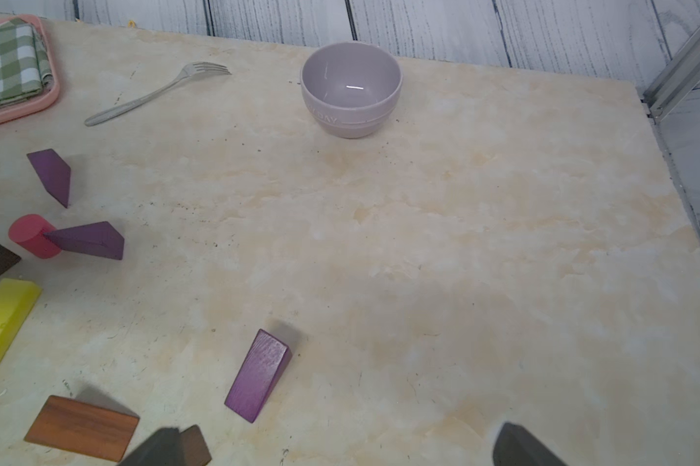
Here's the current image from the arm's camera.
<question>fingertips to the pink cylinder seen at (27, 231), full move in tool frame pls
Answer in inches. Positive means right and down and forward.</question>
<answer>-11.6, 1.4, 8.4</answer>
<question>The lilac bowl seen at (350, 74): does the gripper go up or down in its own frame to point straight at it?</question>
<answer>up</answer>
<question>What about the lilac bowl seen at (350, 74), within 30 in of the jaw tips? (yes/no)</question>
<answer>yes</answer>
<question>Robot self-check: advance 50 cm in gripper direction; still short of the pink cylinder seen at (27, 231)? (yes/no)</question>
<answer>no</answer>
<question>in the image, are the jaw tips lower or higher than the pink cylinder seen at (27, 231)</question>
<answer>lower</answer>
